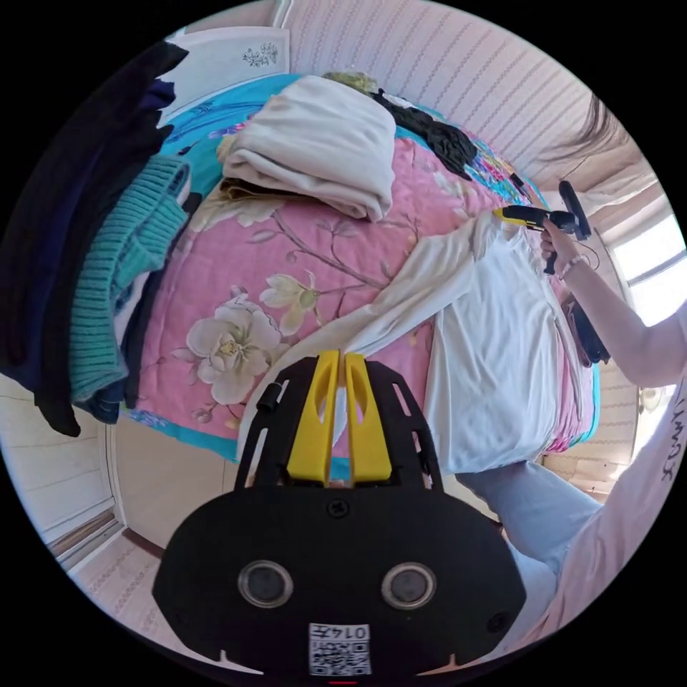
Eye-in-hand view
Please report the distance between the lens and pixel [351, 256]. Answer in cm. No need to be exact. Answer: It's 29cm away.
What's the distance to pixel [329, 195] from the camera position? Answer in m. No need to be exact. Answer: 0.25m from the camera.
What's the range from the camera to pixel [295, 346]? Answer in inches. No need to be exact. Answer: Its depth is about 10in.
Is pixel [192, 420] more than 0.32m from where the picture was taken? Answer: nope
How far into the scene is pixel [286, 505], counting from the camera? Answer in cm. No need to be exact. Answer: Depth: 5cm.
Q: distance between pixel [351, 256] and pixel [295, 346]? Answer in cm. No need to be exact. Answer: About 16cm.
